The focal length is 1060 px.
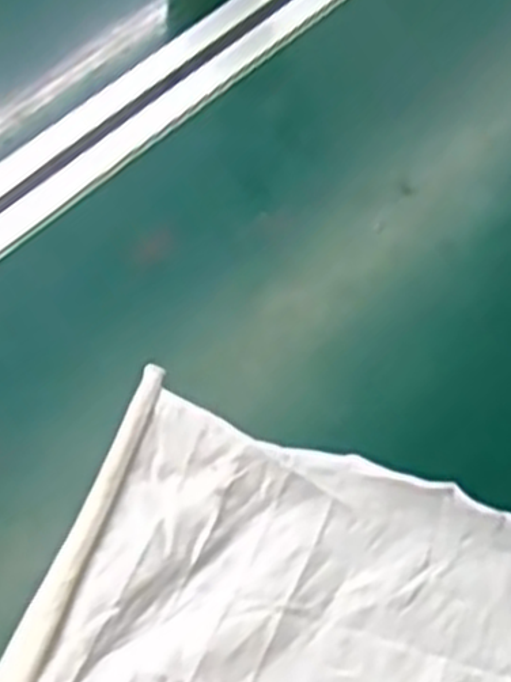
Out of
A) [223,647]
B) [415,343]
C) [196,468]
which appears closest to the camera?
[223,647]

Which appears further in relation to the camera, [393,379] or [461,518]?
[393,379]

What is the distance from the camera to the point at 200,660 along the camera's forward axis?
351 millimetres

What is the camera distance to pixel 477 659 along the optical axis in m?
0.360

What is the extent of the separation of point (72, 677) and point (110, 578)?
1.42 inches

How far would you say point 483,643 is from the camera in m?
0.364

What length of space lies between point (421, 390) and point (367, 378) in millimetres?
63

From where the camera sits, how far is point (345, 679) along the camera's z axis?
0.351 meters

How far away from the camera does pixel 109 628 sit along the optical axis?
1.169ft

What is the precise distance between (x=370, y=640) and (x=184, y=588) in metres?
0.066

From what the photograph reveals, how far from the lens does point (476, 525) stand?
0.385 metres

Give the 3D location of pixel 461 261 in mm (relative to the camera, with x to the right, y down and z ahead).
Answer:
(214, -82, 1122)

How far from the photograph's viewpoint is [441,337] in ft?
3.768

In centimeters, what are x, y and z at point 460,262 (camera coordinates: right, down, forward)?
(21.3, -8.0, 112.1)

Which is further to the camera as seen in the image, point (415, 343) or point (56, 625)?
point (415, 343)

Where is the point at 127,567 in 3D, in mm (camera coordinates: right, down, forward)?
(-45, 80, 369)

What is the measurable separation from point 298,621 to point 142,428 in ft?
0.305

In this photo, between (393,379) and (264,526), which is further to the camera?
(393,379)

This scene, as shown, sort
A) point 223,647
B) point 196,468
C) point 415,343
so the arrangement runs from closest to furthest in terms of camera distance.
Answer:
point 223,647, point 196,468, point 415,343

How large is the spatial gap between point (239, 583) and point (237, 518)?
0.082ft

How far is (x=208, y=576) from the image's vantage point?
14.66 inches

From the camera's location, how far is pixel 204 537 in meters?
0.377

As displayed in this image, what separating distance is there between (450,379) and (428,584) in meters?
0.803
